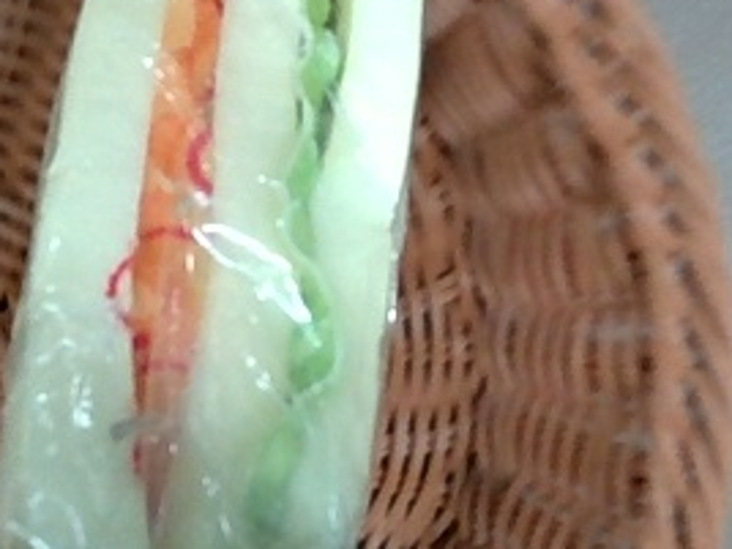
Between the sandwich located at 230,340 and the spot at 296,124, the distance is 0.032 meters.
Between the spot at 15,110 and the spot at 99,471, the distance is 0.117 meters.
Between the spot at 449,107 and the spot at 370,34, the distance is 0.056 meters.
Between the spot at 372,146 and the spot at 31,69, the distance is 0.101 meters.
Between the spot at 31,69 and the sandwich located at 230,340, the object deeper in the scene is the spot at 31,69.
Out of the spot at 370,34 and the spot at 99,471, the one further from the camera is the spot at 370,34.
